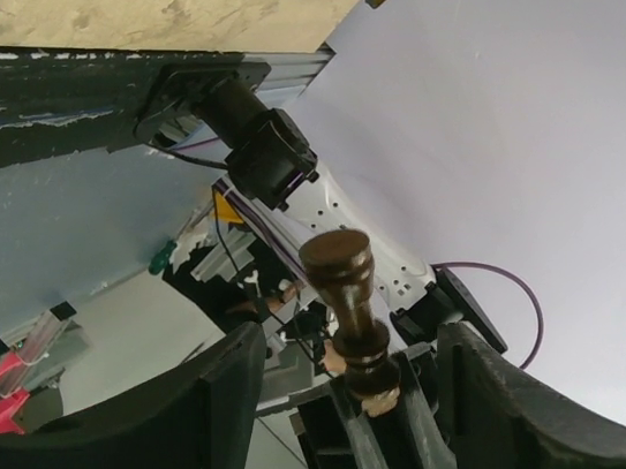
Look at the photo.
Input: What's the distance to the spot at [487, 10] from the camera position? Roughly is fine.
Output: Approx. 0.68 meters
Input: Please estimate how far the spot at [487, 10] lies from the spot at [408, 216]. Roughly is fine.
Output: Approx. 0.33 meters
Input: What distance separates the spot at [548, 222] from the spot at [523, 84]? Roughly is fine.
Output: Approx. 0.21 meters
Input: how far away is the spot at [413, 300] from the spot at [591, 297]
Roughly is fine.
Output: Approx. 0.35 meters
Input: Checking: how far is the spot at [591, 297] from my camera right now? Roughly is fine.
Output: Approx. 0.73 meters
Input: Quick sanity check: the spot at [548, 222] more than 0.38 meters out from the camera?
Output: Yes
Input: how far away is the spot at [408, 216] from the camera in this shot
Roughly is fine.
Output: Approx. 0.82 meters
